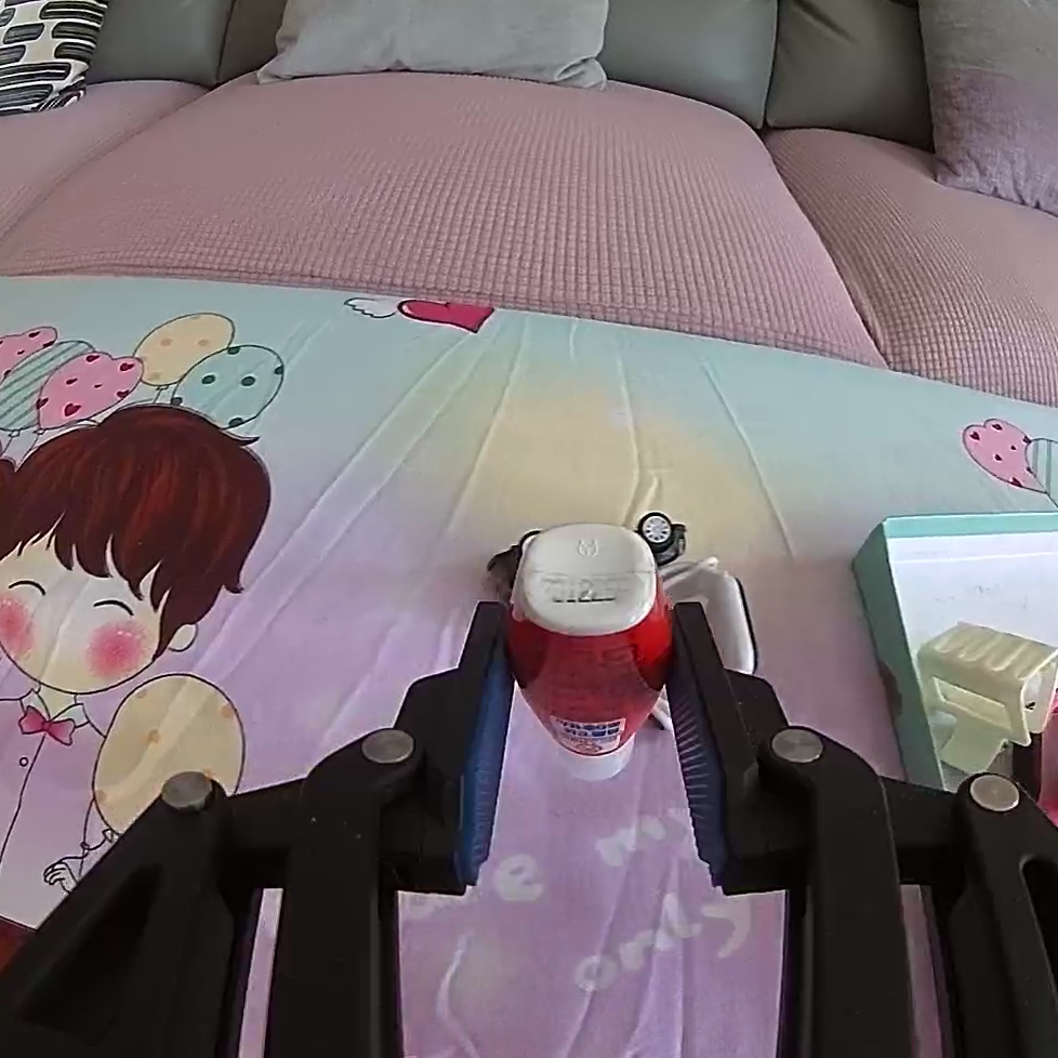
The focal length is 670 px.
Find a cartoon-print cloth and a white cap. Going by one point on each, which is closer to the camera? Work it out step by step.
Cartoon-print cloth: at (370, 467), depth ≈ 27.3 cm
White cap: at (590, 574), depth ≈ 11.3 cm
Compare the depths: 11.3 < 27.3
Closer: white cap
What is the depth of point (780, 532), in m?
0.282
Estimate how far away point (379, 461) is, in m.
0.277
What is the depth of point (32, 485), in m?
0.230
